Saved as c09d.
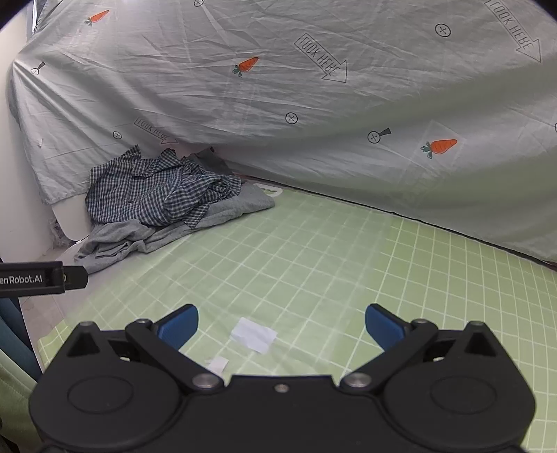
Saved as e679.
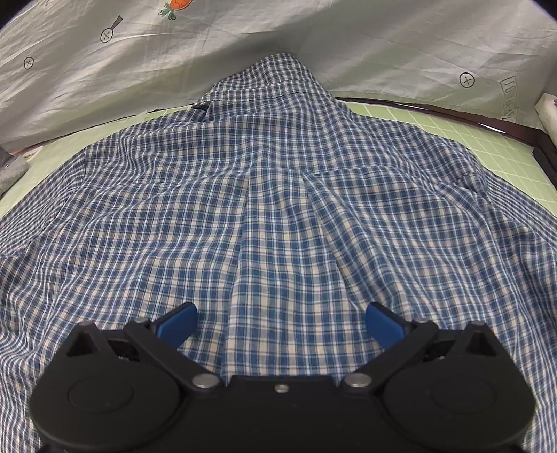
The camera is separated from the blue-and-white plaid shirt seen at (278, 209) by 7.3 inches.
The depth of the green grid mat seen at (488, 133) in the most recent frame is 13.2 inches.
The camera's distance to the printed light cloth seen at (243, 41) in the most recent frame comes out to 10.6 inches.
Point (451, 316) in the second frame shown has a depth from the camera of 5.4 inches.
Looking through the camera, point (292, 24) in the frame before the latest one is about 15.8 inches away.
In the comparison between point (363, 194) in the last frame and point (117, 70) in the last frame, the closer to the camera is point (363, 194) in the last frame.
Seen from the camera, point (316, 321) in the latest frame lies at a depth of 5.5 inches.
